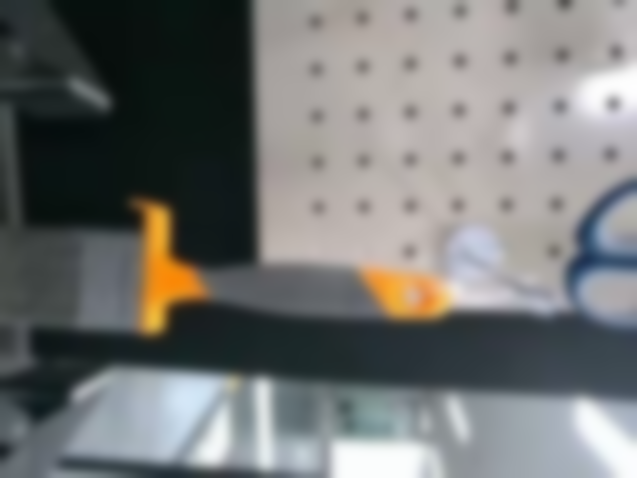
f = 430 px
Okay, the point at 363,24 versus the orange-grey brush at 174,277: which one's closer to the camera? orange-grey brush at 174,277
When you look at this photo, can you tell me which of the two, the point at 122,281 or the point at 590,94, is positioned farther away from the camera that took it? point at 590,94
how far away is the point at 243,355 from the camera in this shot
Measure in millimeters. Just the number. 361
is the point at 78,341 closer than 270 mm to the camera No
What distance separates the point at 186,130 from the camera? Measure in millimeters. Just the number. 331
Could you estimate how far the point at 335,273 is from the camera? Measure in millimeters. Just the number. 205
